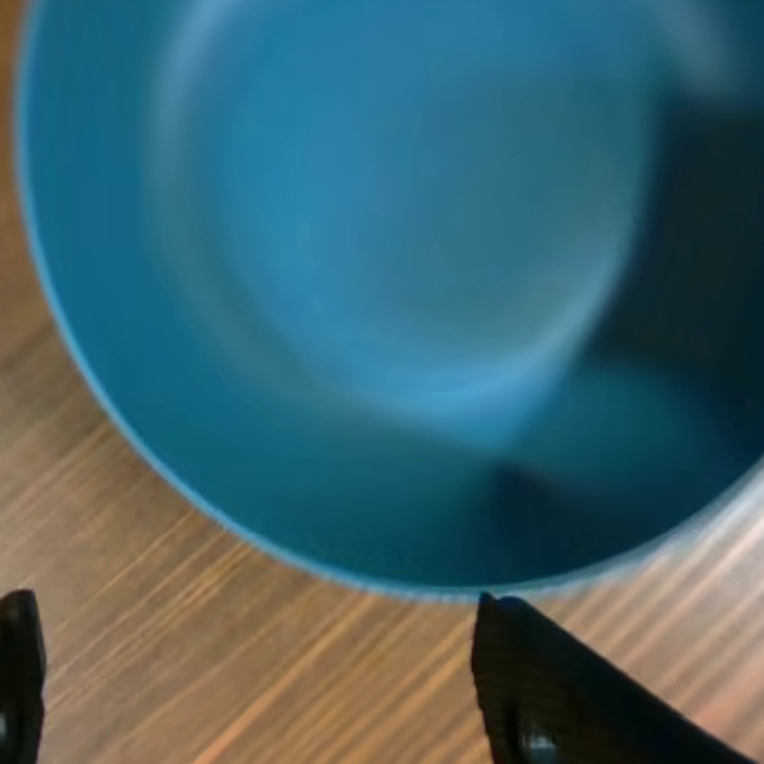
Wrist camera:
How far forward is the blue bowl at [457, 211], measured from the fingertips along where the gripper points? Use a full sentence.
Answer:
The remaining forward travel before the fingers are even with the blue bowl at [457, 211] is 131 mm.
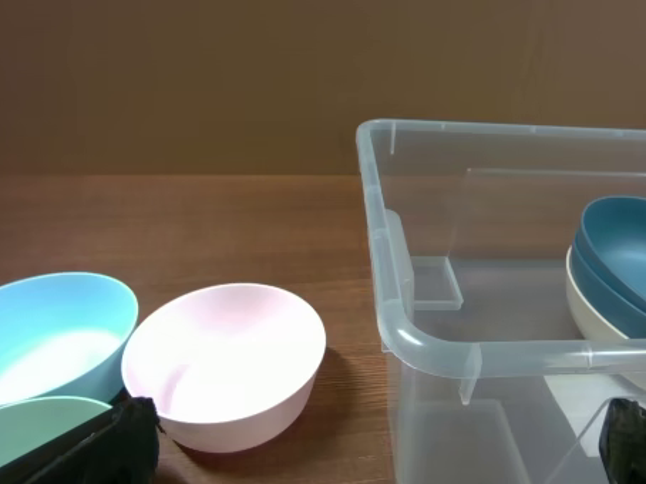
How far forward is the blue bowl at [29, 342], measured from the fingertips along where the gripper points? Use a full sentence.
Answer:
The remaining forward travel before the fingers are even with the blue bowl at [29, 342] is 194 mm.
